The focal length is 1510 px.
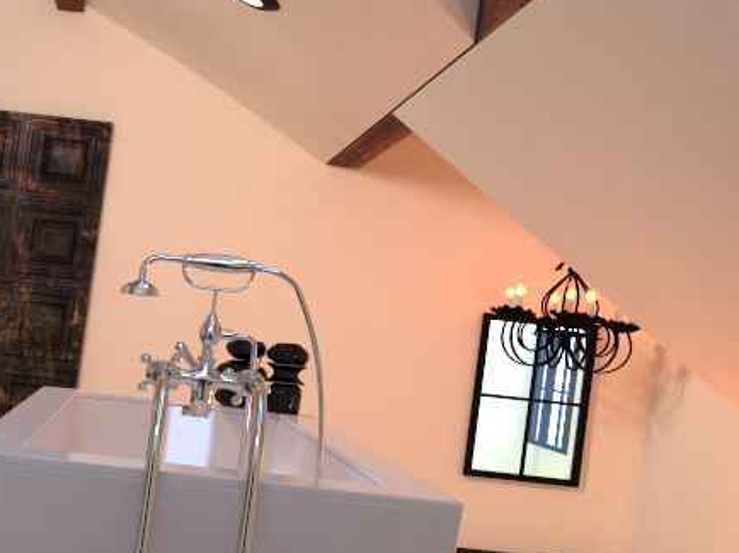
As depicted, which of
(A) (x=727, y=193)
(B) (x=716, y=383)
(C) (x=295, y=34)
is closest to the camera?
(A) (x=727, y=193)

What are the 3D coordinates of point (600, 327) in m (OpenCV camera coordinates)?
(0.82, 0.18, 5.57)

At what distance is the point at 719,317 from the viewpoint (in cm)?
293

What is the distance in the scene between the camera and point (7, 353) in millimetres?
5609

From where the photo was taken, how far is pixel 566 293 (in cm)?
572

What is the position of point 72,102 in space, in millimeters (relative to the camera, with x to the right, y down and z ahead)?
(-1144, -673, 5747)

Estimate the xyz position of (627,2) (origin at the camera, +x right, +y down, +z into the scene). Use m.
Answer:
(0.41, -0.44, 2.49)

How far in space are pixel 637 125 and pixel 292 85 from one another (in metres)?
2.35

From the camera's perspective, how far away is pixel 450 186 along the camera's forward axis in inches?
234

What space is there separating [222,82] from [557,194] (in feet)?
8.35

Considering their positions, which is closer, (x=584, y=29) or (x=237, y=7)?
(x=584, y=29)

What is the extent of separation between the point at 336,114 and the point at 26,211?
4.67ft

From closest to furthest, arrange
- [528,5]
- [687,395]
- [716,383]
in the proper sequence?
1. [528,5]
2. [716,383]
3. [687,395]

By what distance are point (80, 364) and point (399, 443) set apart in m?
1.27

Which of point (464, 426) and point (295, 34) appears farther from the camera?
point (464, 426)

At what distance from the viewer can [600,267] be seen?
342cm

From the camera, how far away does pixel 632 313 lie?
3.40 metres

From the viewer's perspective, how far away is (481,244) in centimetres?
596

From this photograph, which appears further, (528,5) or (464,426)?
(464,426)

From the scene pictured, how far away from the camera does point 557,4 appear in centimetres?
276

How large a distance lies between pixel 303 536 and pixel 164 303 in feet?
11.3

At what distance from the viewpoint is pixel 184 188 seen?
19.0ft

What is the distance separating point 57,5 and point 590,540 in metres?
2.91
